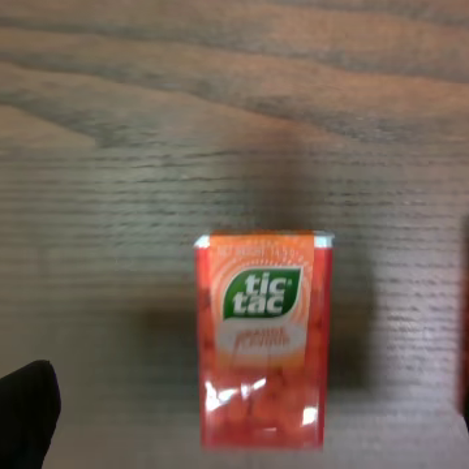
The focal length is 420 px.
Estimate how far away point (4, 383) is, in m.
0.085
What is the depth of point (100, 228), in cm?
13.1
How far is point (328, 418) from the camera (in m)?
0.136
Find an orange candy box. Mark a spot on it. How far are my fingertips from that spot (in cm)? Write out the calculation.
Where the fingertips would meet: at (253, 392), depth ≈ 9.6 cm
Orange candy box: at (263, 269), depth ≈ 11.3 cm
Forward = object depth − fingertip depth = 11.3 − 9.6 = 1.7 cm
Right of the fingertips ≈ 0.3 cm
Down from the fingertips ≈ -2.7 cm
Total distance = √(forward² + right² + down²) = √(1.7² + 0.3² + (-2.7)²) = 3.2 cm
